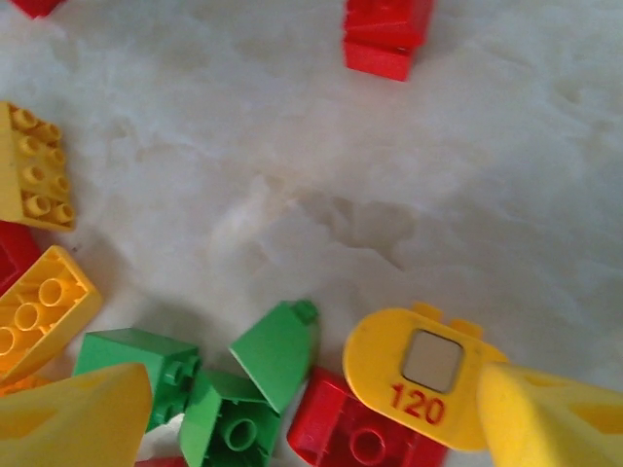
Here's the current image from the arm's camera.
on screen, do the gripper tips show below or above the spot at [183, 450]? Above
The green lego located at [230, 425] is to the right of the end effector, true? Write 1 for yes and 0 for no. 0
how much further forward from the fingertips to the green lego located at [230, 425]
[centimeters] 3.5 cm
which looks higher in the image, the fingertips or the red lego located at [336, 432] The fingertips
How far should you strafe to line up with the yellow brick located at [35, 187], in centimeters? Left: 13.6 cm
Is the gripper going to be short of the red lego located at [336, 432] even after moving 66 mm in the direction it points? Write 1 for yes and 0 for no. 0
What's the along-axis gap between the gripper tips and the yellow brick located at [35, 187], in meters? 0.110 m
